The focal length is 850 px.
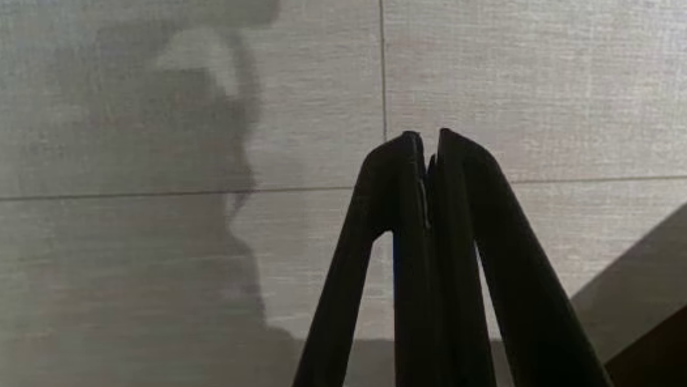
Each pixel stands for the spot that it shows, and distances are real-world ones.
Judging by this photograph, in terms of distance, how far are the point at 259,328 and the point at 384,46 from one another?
0.184m

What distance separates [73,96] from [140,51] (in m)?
0.045

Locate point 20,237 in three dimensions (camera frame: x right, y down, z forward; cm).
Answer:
(-18.3, 2.5, 48.5)

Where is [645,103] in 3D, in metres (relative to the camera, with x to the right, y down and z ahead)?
(0.157, -0.047, 0.439)

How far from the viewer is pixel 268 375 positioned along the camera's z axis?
1.704 ft

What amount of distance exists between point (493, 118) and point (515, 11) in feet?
0.186

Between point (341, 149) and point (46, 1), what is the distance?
0.167 metres

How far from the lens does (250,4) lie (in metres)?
0.426

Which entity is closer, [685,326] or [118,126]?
[118,126]

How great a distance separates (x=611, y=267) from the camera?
18.85 inches

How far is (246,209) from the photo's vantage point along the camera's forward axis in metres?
0.472

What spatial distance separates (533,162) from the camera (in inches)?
17.89

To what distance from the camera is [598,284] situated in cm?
48.4

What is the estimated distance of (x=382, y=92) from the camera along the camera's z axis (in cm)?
44.2

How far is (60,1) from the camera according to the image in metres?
0.429

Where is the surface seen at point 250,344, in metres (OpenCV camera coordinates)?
(-0.055, 0.090, 0.509)

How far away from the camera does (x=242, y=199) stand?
47.0 cm

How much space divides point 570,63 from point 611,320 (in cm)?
15.8

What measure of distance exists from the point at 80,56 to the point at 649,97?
0.967 ft
